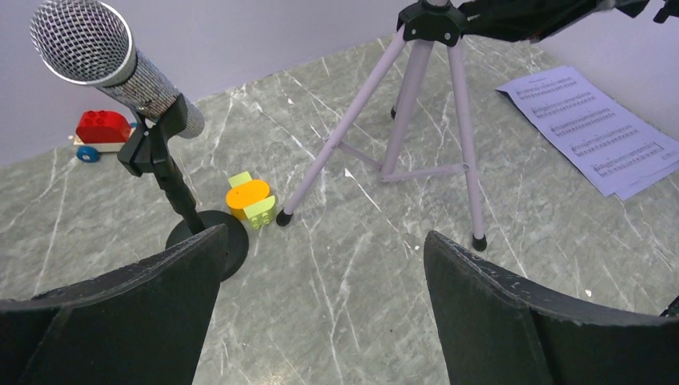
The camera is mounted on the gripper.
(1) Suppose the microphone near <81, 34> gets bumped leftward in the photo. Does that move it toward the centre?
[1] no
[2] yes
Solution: 1
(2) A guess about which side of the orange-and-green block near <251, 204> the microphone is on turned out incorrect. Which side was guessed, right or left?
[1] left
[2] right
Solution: 2
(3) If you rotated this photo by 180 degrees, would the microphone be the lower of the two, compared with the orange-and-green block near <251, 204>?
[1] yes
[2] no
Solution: 1
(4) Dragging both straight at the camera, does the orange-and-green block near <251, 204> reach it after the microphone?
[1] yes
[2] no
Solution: 1
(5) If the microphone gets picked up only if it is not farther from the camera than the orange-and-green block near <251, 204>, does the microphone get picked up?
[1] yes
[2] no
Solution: 1
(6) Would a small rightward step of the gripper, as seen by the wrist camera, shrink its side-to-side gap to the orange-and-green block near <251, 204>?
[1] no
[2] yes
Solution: 1
